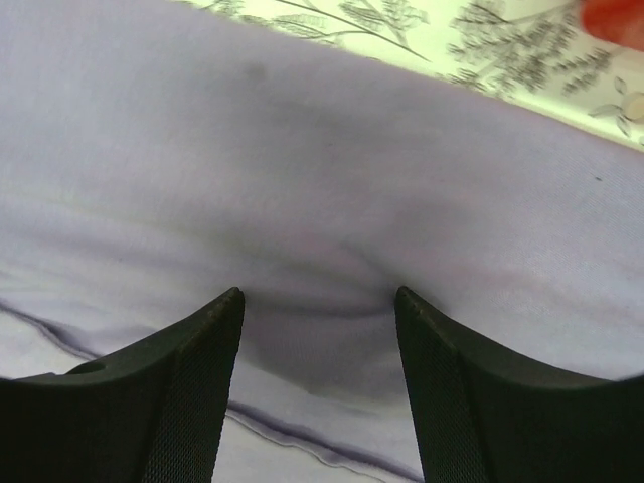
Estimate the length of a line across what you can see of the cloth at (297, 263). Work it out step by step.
Actual size ≈ 15.3 cm
Edges: (248, 420), (362, 59)
Apparent size = √((362 - 248)² + (420 - 59)²) = 379 px
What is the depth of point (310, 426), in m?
0.17
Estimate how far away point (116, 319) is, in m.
0.17
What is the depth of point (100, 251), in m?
0.16
